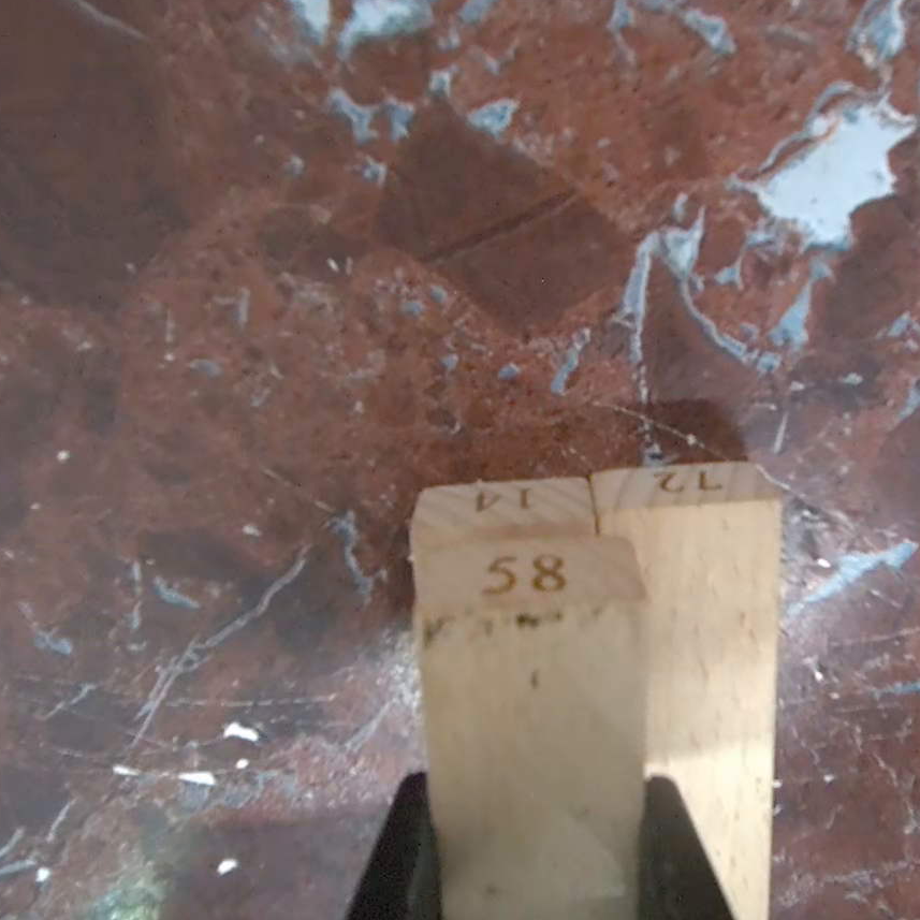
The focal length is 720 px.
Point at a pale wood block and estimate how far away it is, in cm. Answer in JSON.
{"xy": [528, 609], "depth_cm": 7.5}
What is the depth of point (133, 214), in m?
0.10
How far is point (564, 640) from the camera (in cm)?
7.6
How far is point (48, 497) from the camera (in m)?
0.11
